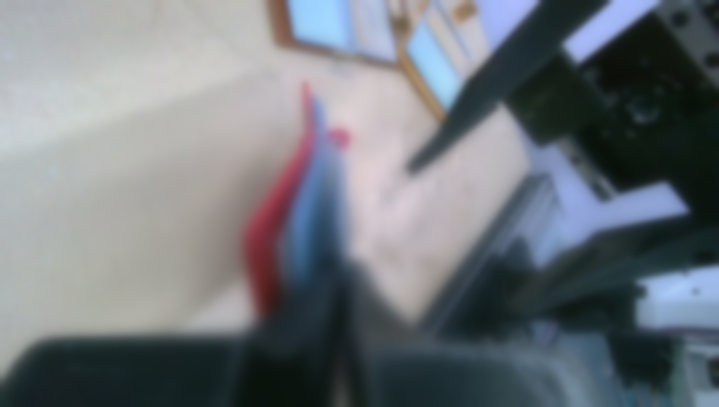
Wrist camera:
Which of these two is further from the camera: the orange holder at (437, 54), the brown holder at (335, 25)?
The orange holder.
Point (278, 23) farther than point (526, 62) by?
Approximately 128 mm.
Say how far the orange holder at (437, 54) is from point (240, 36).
Approximately 256 mm.
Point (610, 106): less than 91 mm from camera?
Nope.
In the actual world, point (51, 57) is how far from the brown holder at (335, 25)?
Approximately 210 mm.
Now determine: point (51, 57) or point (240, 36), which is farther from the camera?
Point (240, 36).
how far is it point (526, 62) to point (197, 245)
Approximately 204 mm.
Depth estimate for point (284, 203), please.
Approximately 107 mm.
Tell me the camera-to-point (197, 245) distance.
Approximately 223 mm.
